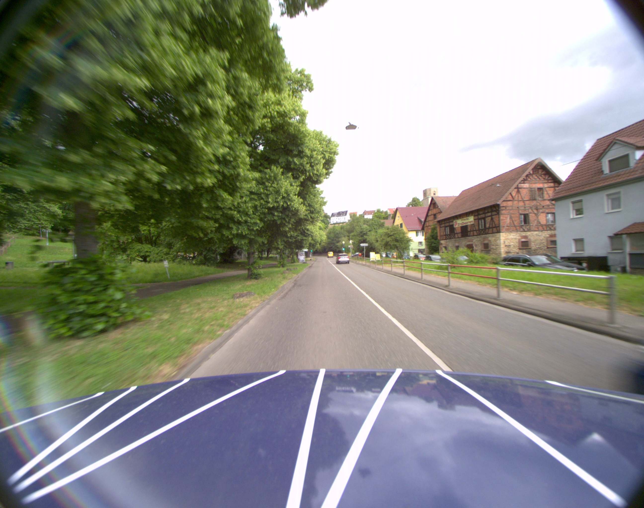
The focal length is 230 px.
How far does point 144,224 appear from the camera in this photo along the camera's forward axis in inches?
278

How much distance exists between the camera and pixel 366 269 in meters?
22.9

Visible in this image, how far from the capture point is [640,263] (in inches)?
515

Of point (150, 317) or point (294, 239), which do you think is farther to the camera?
point (294, 239)

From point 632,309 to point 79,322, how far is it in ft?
37.4

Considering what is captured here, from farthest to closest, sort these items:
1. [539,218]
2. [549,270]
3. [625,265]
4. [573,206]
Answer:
[539,218] > [573,206] > [625,265] > [549,270]

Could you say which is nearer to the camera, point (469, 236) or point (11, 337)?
point (11, 337)

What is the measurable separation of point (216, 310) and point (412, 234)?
59281 millimetres

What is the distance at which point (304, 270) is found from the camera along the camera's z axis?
22819 mm

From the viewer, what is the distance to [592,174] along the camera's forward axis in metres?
16.8

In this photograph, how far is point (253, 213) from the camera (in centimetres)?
1096

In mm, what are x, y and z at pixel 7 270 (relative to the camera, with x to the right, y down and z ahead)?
(-28871, 1272, 20649)

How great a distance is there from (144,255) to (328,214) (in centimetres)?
5192

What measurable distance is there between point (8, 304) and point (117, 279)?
377 inches

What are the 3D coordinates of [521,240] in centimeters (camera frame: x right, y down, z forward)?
(2210, -172, 2522)

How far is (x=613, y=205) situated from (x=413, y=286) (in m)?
16.3

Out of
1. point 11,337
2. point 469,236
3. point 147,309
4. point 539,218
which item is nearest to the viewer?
point 11,337

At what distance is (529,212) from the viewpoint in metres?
25.3

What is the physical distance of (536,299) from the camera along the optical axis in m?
6.86

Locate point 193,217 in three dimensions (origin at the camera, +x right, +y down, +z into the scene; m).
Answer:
(-4.30, -1.31, 7.50)

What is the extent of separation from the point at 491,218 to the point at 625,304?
2487 cm

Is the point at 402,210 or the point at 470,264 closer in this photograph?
the point at 470,264

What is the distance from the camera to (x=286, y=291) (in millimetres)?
10712
